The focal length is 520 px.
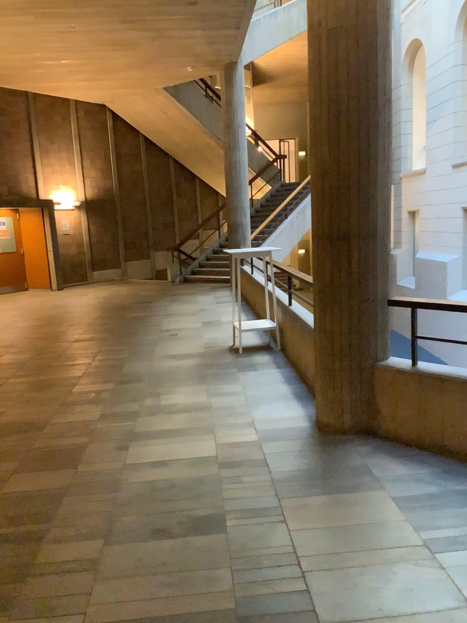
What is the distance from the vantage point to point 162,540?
8.18 feet

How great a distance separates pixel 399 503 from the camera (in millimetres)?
2719

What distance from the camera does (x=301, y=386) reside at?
463cm

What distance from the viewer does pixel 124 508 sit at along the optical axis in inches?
110

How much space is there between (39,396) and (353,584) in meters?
3.41

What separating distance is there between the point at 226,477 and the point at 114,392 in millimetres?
1939

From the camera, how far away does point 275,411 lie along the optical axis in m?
4.12

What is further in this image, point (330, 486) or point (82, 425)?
point (82, 425)

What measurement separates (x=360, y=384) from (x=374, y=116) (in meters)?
1.76

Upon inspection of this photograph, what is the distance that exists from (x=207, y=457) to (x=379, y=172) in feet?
7.05

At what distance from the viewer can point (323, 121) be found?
3357 mm

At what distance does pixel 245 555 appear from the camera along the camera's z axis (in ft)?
7.73

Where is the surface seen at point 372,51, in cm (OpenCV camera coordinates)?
(86, -155, 318)

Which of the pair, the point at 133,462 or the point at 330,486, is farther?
the point at 133,462

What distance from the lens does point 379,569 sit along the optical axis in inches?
87.7

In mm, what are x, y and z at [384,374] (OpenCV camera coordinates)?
(1036, 478, 3537)

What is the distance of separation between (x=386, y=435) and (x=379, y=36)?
256cm

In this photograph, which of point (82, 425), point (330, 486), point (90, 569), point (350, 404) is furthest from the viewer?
point (82, 425)

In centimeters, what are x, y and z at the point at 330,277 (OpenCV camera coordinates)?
(68, -19, 356)

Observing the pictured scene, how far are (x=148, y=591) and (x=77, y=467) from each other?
4.33 ft

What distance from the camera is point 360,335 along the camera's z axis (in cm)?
350

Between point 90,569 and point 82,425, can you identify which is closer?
point 90,569

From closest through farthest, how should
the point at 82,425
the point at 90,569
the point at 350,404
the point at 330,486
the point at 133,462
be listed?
the point at 90,569
the point at 330,486
the point at 133,462
the point at 350,404
the point at 82,425
